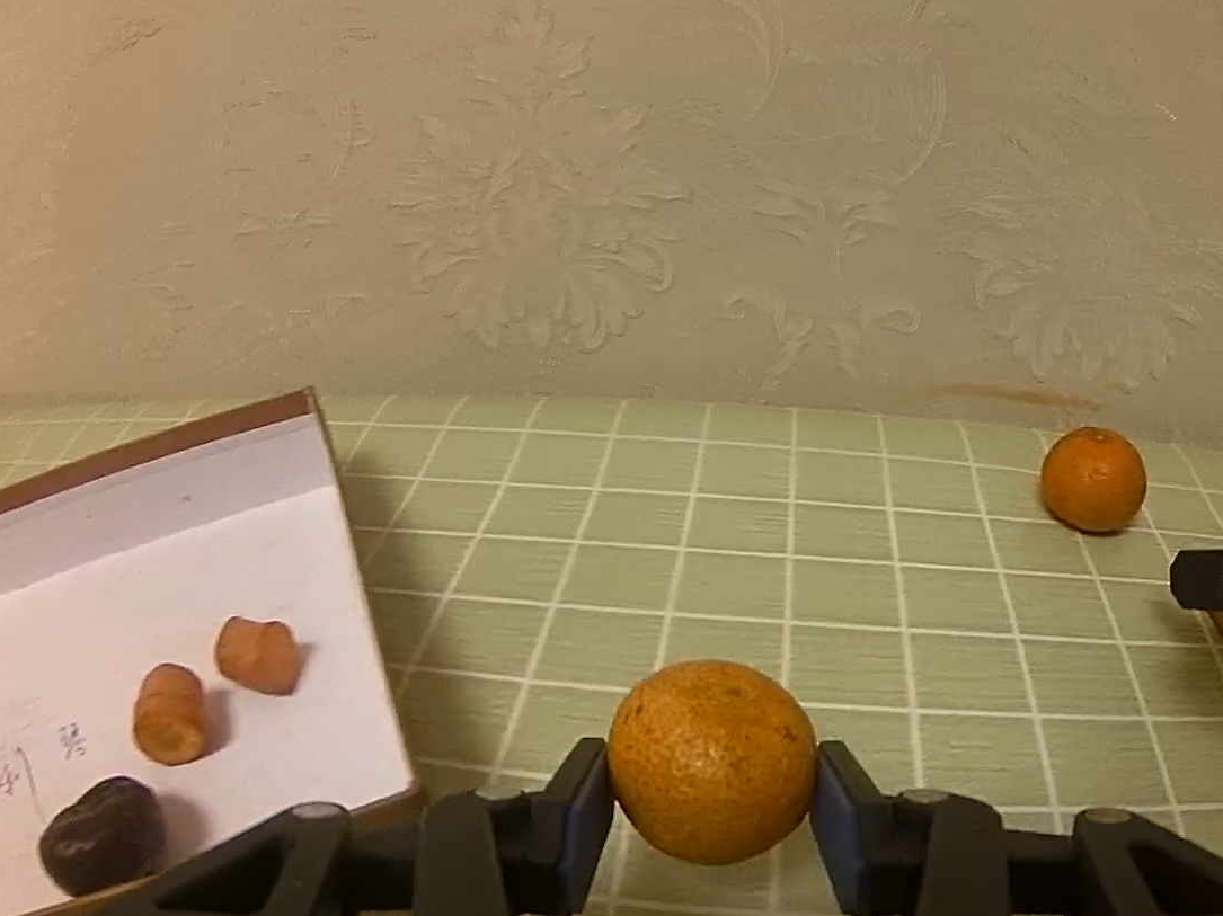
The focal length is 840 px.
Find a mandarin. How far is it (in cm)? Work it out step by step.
Position in the image: (710, 758)
Opposite edges: (608, 762), (817, 762)
Size in pixels = 817 − 608 = 209 px
Real size ≈ 3.6 cm
Depth = focal length × real size / size in pixels = 840 × 3.6 / 209 = 14.5 cm
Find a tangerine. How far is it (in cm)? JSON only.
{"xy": [1092, 477], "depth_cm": 29.3}
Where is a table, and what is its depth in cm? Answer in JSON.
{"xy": [850, 516], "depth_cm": 31.2}
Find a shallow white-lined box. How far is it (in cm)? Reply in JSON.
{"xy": [174, 516], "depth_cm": 28.9}
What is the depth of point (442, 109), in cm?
32.4
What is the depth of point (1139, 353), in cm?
36.8
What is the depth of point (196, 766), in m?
0.207
